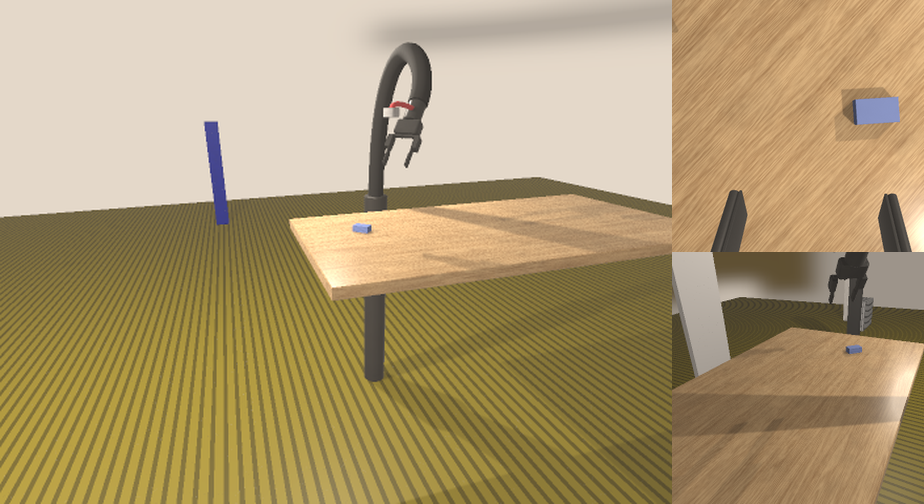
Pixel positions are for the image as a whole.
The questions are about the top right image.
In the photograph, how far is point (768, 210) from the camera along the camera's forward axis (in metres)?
0.31

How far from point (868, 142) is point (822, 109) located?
65 mm

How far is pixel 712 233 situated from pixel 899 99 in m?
0.26

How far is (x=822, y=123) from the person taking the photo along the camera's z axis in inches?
12.21

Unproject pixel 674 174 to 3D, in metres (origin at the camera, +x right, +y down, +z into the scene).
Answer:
(-0.137, 0.054, 0.315)

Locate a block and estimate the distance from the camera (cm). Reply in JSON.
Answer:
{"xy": [876, 111], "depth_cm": 29.0}

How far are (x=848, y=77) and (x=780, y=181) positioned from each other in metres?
0.14

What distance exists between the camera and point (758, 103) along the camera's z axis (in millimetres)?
312

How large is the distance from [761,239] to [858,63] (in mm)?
228

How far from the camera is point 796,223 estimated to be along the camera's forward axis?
31.2cm

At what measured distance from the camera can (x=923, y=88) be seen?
307 mm

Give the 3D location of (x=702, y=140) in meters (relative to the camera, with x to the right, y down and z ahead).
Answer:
(-0.107, 0.017, 0.314)

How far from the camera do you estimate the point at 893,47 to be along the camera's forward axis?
12.09 inches

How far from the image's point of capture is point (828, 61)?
0.31 m

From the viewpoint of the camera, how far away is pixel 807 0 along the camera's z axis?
0.31m
